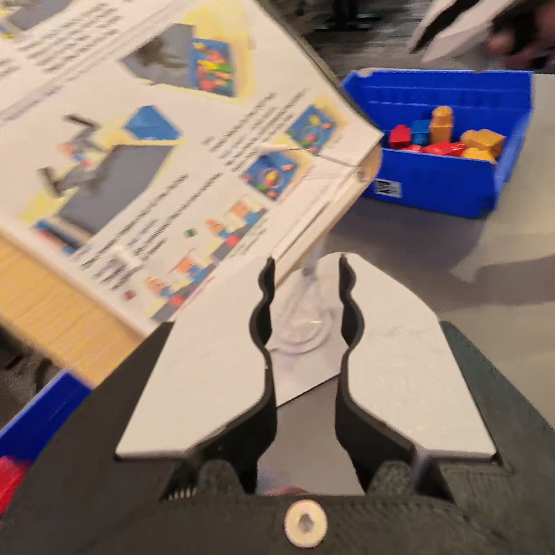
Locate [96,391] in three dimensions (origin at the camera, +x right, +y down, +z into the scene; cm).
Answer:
(-3.8, 2.5, 7.6)

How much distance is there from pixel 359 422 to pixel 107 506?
4.5 centimetres

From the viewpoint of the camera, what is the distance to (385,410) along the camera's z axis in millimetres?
67

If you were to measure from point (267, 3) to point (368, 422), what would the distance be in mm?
383

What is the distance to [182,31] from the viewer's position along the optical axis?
29.2cm

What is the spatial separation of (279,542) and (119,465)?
0.105 feet

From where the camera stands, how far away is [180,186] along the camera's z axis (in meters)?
0.27

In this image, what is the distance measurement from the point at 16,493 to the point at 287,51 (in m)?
0.36

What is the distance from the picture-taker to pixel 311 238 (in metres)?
0.28

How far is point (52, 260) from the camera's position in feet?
0.78

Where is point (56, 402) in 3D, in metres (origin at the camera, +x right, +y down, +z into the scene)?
(-0.225, 0.130, 0.371)

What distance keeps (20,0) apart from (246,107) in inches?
6.60

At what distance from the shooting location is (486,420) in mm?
63

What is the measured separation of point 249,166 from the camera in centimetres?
29.3

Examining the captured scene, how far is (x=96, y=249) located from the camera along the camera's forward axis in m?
0.25

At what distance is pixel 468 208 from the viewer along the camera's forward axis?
17.51 inches

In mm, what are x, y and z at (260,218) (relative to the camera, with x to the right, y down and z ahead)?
(-12, -48, 283)
